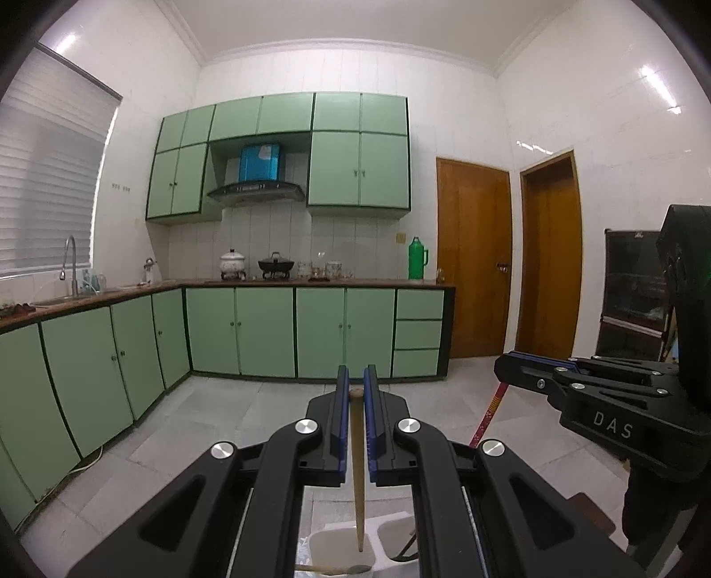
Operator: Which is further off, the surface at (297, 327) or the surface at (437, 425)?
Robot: The surface at (297, 327).
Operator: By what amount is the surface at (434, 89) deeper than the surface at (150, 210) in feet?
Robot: 1.3 feet.
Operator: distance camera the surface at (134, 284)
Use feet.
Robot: 5.8 feet.
